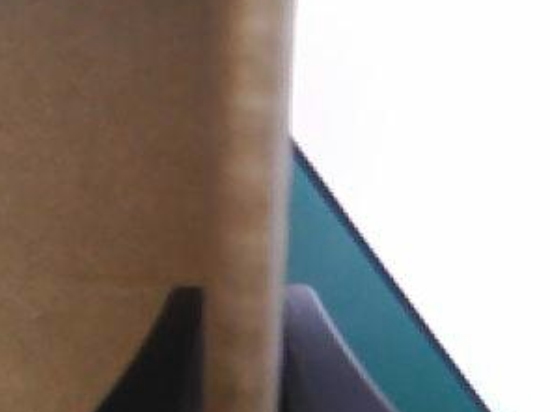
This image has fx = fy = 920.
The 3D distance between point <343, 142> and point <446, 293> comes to 0.052 m.
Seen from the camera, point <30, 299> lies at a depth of 0.166 m.
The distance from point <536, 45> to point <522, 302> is 0.072 m.
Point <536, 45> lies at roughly 0.258 m from the camera.
